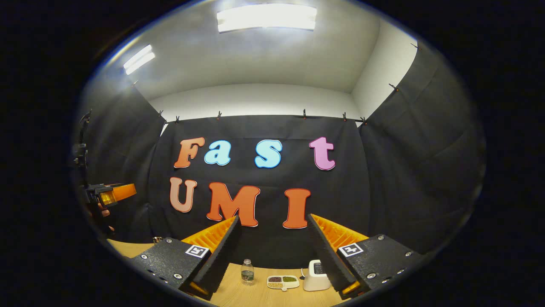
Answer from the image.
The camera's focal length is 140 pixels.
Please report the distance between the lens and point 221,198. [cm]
~75.0 cm
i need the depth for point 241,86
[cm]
~209.1 cm
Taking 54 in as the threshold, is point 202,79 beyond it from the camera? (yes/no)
Yes
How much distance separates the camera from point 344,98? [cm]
~221.5 cm
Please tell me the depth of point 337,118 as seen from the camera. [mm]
~971 mm
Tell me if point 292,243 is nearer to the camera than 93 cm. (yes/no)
Yes
